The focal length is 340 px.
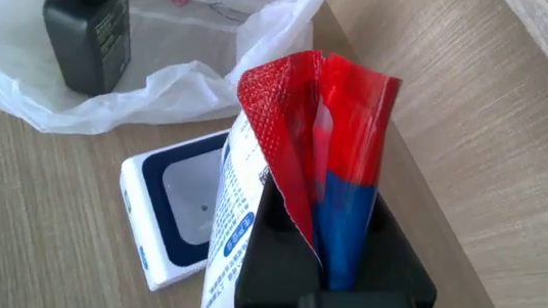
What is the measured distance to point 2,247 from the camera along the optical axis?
0.237m

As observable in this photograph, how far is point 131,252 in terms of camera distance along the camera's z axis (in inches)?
10.36

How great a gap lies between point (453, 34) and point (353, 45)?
0.141 meters

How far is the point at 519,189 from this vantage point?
283mm

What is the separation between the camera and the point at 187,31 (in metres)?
0.364

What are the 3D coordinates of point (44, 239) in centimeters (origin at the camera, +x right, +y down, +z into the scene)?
(-16.9, 6.3, 24.7)

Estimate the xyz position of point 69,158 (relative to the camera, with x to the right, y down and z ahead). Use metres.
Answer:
(-0.168, 0.003, 0.274)

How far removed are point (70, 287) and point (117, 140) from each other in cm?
12.0

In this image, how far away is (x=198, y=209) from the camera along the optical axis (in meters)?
0.234

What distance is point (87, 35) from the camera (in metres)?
0.244

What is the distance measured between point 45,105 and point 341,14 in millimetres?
357

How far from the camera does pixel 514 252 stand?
29.8cm

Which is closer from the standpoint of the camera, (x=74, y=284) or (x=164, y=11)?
(x=74, y=284)

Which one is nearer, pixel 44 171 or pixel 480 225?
pixel 44 171

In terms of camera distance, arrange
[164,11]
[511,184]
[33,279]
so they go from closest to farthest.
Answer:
[33,279], [511,184], [164,11]

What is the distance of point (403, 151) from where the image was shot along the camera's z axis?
15.20 inches

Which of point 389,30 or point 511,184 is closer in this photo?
point 511,184

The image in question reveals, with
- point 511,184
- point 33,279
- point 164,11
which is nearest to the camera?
point 33,279

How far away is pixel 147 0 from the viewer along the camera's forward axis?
36.4cm

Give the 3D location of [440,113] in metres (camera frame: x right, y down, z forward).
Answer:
(0.170, -0.042, 0.335)

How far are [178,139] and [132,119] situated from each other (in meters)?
0.046

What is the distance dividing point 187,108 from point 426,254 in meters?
0.289

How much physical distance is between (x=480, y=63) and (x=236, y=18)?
0.261m
